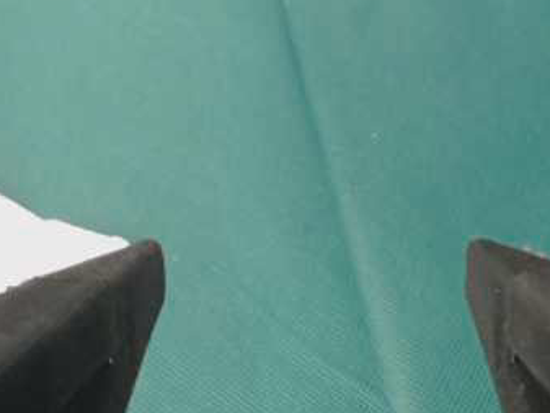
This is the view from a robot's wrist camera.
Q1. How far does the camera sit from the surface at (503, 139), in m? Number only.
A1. 0.327

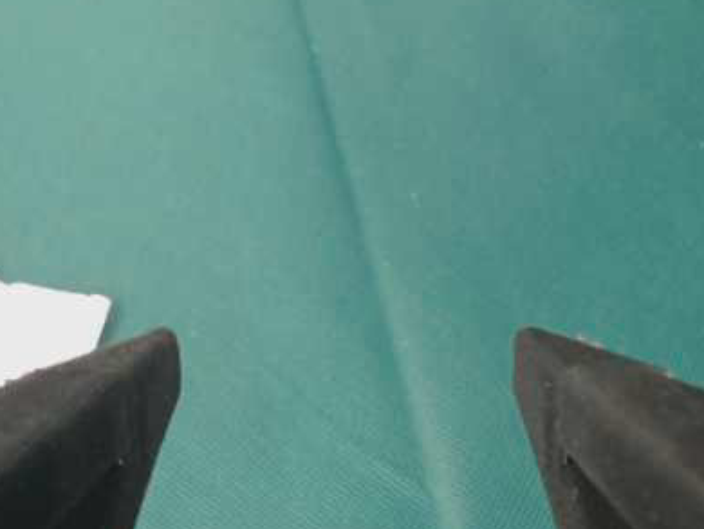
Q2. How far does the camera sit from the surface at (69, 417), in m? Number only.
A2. 0.112

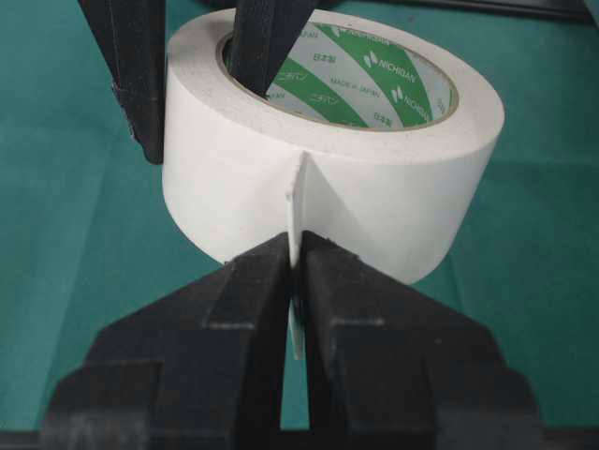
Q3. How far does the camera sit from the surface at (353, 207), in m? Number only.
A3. 0.147

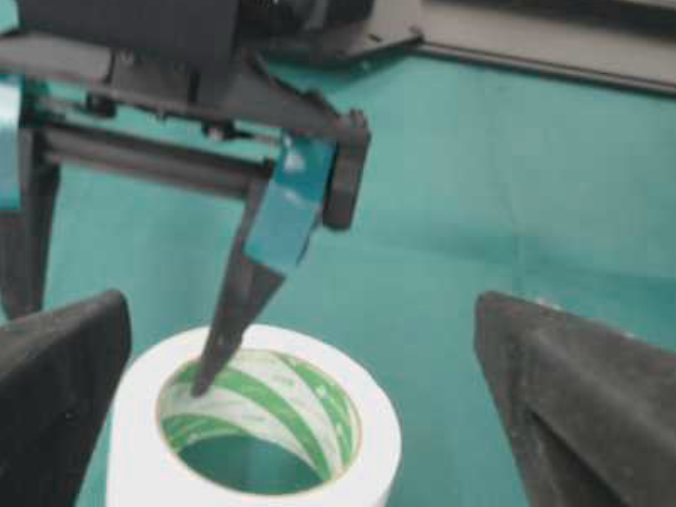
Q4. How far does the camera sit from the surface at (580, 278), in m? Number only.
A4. 0.605

